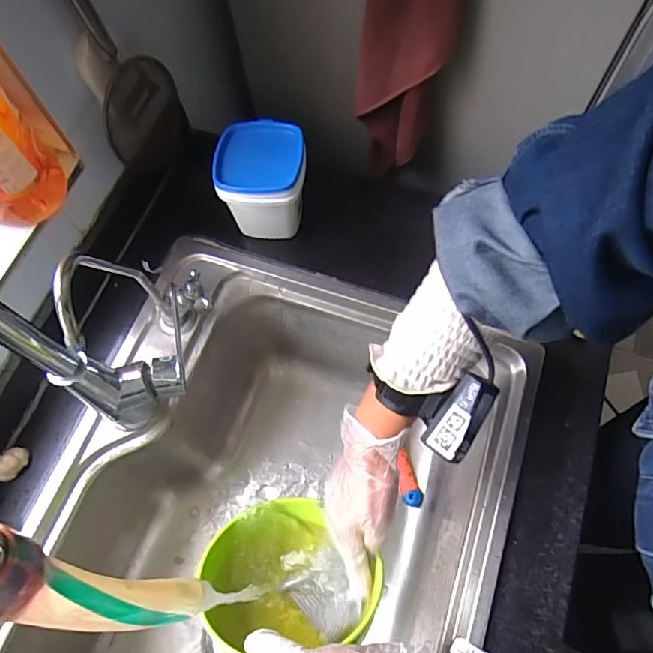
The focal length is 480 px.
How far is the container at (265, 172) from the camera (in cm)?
54.8
